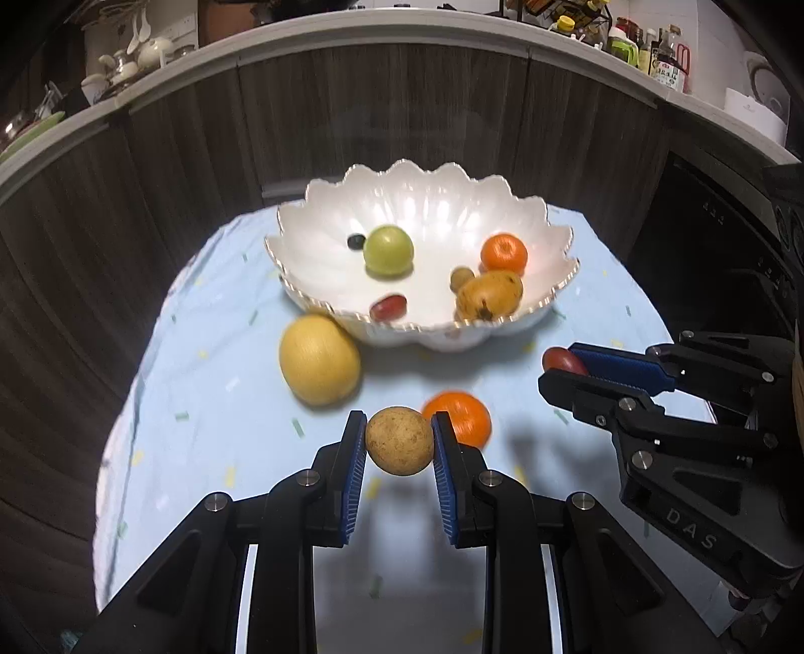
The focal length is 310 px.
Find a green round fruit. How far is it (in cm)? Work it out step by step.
Position in the image: (389, 248)
Endpoints: (363, 250), (413, 250)
Size in the image = 413 − 363 = 50 px
True size ≈ 4.6 cm
Distance from the camera = focal length × true size ÷ size in the image = 310 × 4.6 ÷ 50 = 28.5 cm
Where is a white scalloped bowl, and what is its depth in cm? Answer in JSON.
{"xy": [447, 212], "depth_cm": 35.0}
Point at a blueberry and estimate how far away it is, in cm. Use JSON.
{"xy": [356, 241], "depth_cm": 31.8}
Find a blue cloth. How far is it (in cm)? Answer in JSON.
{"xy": [210, 416], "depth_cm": 20.0}
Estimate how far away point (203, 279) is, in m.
0.299
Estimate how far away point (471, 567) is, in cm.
14.2
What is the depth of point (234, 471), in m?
0.175
